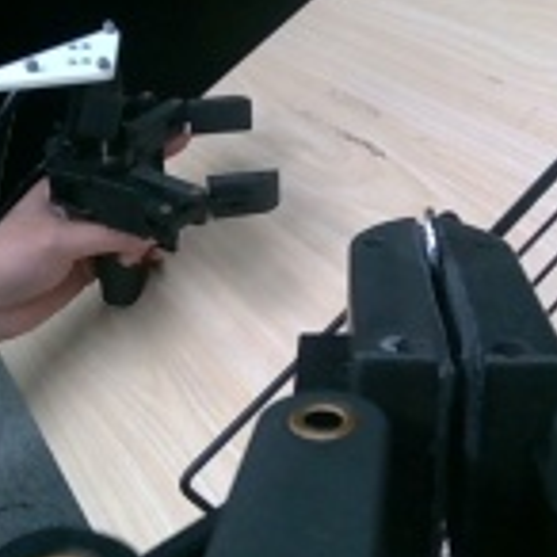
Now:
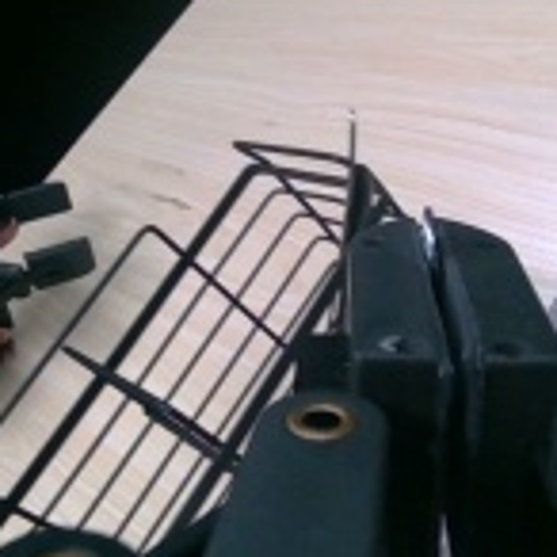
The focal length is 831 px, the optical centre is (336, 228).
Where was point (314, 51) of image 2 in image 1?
[555, 5]
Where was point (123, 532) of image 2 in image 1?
hidden
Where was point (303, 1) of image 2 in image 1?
out of view
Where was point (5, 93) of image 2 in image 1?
out of view
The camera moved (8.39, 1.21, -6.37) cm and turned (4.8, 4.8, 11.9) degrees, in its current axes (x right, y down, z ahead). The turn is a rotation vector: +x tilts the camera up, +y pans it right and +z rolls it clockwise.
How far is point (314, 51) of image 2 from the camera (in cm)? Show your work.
Same point in image 1: (555, 5)
Lens distortion: small
Without the rotation = (555, 5) rotated by (-4.8, -4.8, -11.9) degrees = (437, 49)
Disparity in x = 437 - 314 = 123 px
Pixels from centre = 437 - 336 = 101 px
Depth = (focal length * move right - pixels from centre * move ahead) / disparity = (831 * 8.39 - 101 * (-6.37)) / 123 = (6972.09 - (-643.37)) / 123 = 7615.46 / 123 = 61.9 cm
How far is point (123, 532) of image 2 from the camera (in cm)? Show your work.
Same point in image 1: hidden, so can't triangulate
Depth ≈ 43.0 cm
